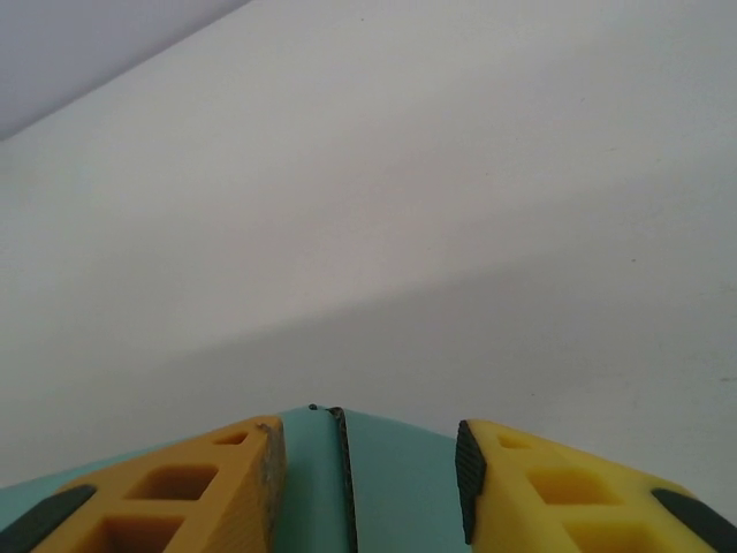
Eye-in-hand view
For the box @ (402, 484) versus pixel (121, 407), closer to the camera is the box @ (402, 484).
Pixel (557, 105) has a depth from the camera of 22 cm.
The direct distance between pixel (557, 105) and pixel (205, 138) works out to 27 cm.
